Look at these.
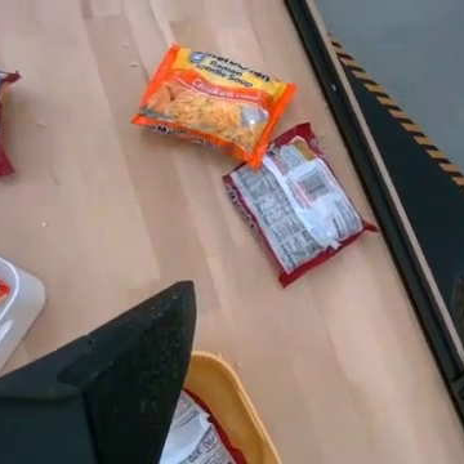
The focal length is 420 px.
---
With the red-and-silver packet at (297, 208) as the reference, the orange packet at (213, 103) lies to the left in the picture.
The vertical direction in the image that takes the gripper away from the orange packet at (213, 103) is down.
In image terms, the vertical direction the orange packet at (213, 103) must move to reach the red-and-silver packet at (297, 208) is down.
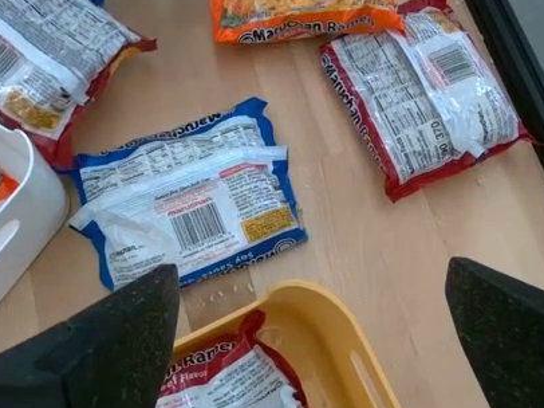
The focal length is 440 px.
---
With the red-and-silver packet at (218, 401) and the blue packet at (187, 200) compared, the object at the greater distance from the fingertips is the blue packet.
